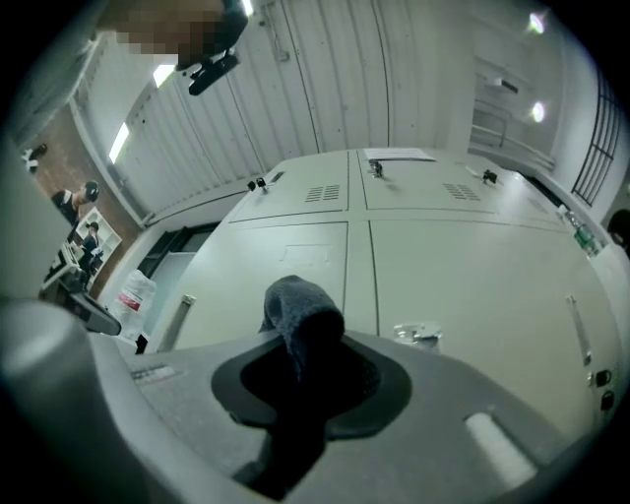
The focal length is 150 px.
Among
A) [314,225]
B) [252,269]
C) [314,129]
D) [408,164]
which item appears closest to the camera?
[252,269]

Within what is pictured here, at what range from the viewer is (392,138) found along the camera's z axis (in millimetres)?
1171

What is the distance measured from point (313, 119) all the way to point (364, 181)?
145.4 cm

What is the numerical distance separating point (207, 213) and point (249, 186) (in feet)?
7.451

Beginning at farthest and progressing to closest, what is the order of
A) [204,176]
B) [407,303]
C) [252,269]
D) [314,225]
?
[204,176] > [314,225] > [252,269] > [407,303]

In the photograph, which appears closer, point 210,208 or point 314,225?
point 314,225

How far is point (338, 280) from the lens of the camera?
159 mm

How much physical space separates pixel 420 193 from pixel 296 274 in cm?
26.7

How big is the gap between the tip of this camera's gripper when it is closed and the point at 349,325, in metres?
0.044

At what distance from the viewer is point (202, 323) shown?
0.154 m

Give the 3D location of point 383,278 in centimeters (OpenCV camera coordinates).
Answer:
(7.2, 2.7, 14.8)

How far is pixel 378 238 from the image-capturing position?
0.185m

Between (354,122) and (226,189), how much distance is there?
1.792 m

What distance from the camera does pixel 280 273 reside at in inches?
7.19

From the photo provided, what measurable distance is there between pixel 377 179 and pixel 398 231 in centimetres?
17.7

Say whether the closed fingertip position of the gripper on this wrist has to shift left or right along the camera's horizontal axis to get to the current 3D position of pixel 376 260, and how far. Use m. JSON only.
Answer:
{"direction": "right", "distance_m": 0.077}

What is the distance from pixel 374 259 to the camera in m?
0.166

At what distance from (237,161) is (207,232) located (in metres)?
1.283

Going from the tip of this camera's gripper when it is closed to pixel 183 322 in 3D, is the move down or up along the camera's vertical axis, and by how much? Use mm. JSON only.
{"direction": "down", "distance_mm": 47}

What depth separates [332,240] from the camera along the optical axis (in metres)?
0.200

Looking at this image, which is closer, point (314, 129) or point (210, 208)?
point (314, 129)

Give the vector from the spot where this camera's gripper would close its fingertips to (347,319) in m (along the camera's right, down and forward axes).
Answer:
(0.037, 0.009, 0.022)

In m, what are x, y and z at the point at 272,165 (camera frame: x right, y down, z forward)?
(-0.529, -1.060, 1.619)

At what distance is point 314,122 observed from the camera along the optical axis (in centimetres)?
119.5

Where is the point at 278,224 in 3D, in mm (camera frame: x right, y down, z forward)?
(-66, -49, 254)

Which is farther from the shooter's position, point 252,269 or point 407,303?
point 252,269

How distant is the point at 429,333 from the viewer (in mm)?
101
